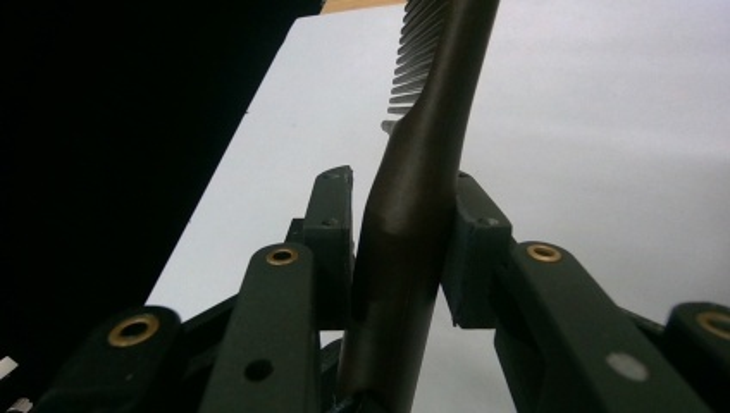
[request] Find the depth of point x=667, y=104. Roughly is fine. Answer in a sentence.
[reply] Point x=667, y=104 lies at roughly 0.20 m from the camera.
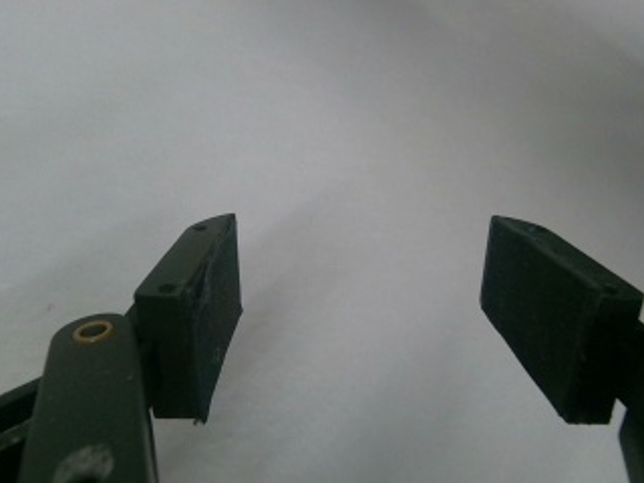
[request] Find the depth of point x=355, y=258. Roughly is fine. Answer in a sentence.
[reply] Point x=355, y=258 lies at roughly 0.16 m from the camera.
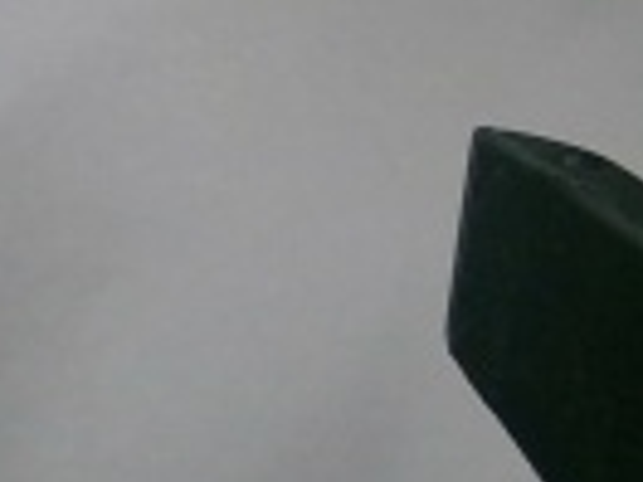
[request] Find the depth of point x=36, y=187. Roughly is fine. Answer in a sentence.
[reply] Point x=36, y=187 lies at roughly 0.15 m from the camera.
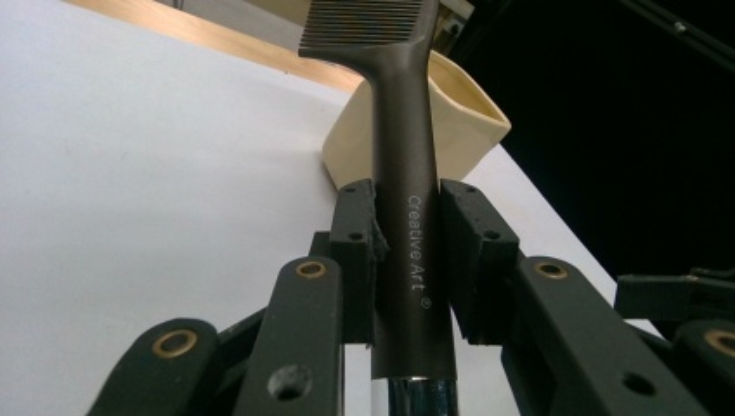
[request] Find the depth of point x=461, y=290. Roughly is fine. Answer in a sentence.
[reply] Point x=461, y=290 lies at roughly 0.08 m from the camera.
